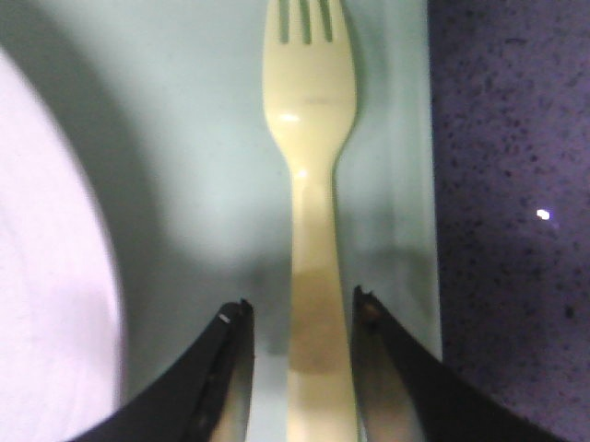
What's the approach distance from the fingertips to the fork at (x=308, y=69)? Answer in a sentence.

The fork at (x=308, y=69) is 1.5 in ahead.

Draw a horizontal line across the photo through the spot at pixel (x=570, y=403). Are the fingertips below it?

No.

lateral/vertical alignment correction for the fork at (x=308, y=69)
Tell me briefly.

0.1 in to the right and 2.5 in up, roughly.

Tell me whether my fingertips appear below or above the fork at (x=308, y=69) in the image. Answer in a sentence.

The fingertips appear below the fork at (x=308, y=69) in the image.

